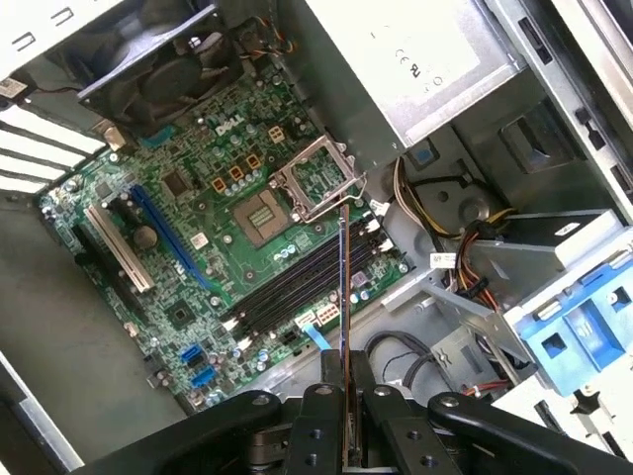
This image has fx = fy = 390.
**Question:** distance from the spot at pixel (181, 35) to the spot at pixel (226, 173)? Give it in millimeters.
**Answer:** It's about 149 millimeters.

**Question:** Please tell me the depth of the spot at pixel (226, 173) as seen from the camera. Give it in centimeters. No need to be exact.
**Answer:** 35 centimeters from the camera.

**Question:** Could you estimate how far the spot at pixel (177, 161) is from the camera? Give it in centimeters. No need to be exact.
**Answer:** 35 centimeters, roughly.

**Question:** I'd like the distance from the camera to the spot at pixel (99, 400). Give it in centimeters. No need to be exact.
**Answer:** 27 centimeters.

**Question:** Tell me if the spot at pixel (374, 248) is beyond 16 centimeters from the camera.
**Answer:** yes

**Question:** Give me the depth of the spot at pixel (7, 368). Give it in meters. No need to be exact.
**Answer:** Its depth is about 0.20 meters.

